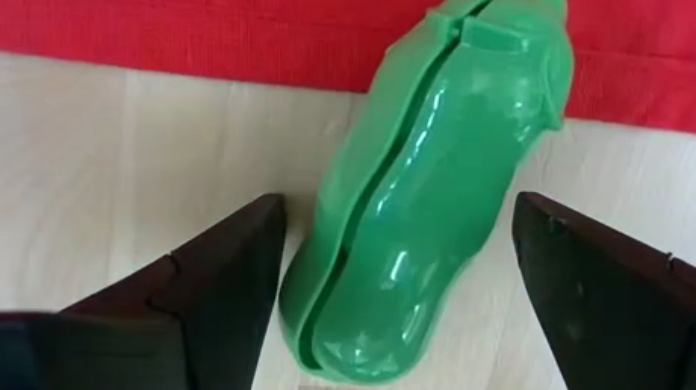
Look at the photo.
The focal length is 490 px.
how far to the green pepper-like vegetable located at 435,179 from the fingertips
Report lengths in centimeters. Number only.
3.2
